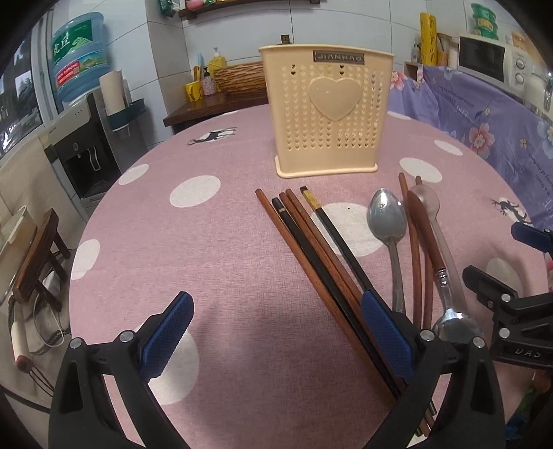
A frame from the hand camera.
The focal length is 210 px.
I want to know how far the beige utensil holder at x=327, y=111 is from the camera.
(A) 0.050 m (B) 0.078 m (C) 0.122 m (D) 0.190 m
(D)
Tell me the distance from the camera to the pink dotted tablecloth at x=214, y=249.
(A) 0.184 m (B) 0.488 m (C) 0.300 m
(A)
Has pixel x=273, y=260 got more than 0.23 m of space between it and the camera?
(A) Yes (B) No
(B)
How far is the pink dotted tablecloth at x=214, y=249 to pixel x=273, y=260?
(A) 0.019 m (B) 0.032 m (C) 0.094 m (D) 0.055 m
(D)
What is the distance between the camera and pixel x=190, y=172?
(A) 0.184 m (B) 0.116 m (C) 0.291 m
(C)
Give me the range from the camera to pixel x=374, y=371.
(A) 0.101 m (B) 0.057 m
(A)
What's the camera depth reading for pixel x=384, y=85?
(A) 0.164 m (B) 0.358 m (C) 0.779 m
(A)
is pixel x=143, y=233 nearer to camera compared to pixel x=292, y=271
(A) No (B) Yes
(A)
